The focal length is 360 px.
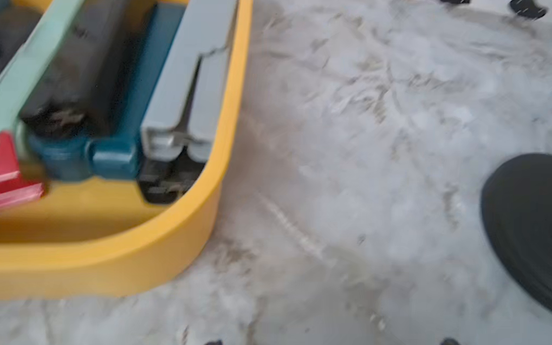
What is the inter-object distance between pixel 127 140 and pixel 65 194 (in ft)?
0.16

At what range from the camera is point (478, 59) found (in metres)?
0.33

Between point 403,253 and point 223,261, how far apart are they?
0.10 meters

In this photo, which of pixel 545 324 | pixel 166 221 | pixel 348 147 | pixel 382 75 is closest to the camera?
pixel 166 221

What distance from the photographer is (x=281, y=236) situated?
0.720 ft

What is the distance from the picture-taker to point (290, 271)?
20.7 cm

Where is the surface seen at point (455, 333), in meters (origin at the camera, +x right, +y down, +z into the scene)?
(0.097, 0.081, 0.187)

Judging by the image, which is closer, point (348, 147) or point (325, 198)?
point (325, 198)

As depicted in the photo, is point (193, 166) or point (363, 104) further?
point (363, 104)

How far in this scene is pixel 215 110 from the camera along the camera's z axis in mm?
205

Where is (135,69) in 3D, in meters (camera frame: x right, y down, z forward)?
(-0.088, -0.062, 0.248)

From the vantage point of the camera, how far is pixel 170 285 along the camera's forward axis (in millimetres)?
203

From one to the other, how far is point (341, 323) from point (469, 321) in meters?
0.07

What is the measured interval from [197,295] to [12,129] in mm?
130

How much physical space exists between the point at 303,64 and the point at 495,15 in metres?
0.25

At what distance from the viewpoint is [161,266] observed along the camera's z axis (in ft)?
0.58

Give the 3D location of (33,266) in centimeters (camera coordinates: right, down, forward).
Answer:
(-7.7, 2.8, 13.4)

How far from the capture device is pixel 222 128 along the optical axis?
0.553ft

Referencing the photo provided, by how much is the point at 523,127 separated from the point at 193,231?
0.889 feet

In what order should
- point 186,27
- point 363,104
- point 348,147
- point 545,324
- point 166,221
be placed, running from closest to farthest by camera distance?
point 166,221
point 545,324
point 186,27
point 348,147
point 363,104

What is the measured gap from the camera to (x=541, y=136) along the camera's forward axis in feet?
0.89

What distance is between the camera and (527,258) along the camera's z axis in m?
0.20
